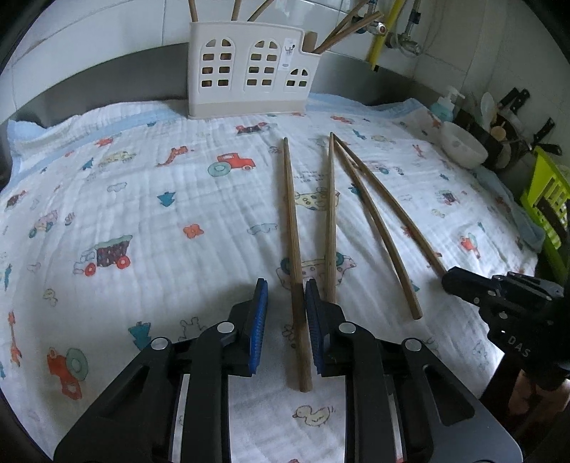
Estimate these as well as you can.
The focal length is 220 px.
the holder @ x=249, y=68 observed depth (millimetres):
229
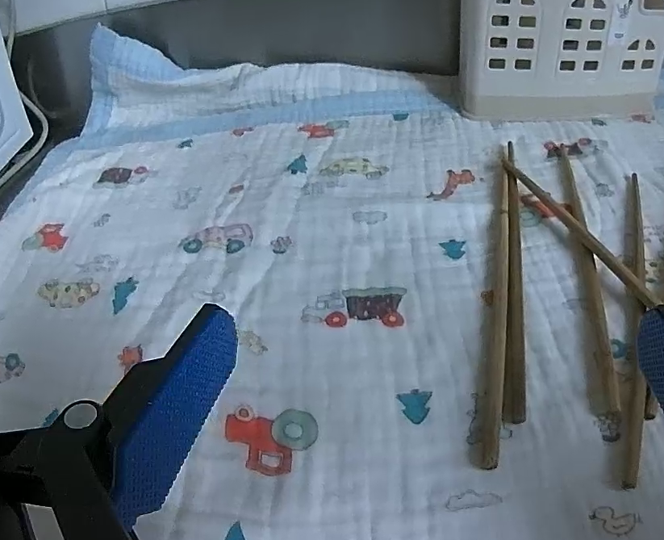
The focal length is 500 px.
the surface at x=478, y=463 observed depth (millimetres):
198
